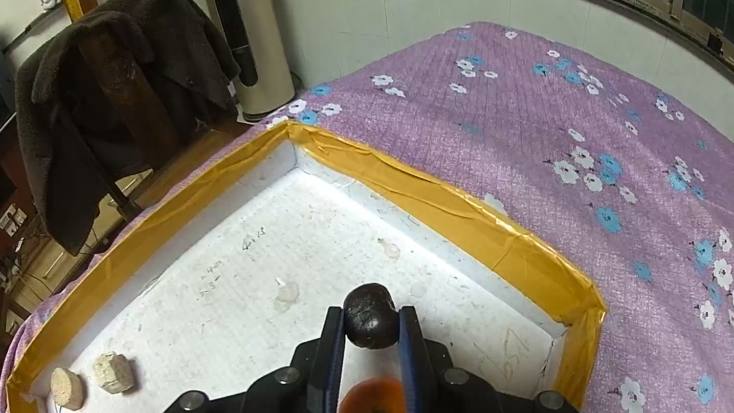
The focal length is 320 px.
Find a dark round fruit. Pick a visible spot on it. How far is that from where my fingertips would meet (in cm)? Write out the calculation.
Where the fingertips would meet: pixel (371, 324), depth ≈ 12.9 cm
Dark round fruit: pixel (369, 316), depth ≈ 10.7 cm
Ahead = object depth − fingertip depth = 10.7 − 12.9 = -2.2 cm
Right of the fingertips ≈ -0.1 cm
Down from the fingertips ≈ -0.9 cm
Distance = √(ahead² + right² + down²) = √((-2.2)² + (-0.1)² + (-0.9)²) = 2.4 cm
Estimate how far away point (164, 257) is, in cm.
17.1
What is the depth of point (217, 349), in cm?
14.3
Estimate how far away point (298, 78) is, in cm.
180.4
